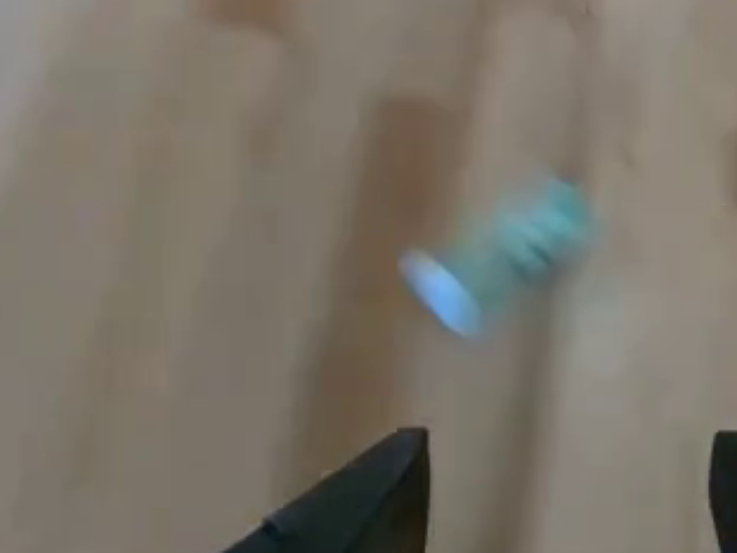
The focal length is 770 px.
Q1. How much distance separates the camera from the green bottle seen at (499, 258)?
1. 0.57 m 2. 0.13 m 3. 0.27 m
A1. 3

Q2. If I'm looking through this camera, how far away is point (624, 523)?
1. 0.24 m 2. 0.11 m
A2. 1

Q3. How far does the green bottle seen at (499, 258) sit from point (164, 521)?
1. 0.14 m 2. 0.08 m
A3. 1

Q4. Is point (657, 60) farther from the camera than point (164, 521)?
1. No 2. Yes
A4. 2

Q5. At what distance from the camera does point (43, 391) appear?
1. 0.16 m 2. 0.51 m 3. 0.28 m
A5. 3

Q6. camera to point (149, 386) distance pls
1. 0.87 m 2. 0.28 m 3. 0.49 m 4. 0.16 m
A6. 2

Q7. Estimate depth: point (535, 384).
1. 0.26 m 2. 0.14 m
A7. 1

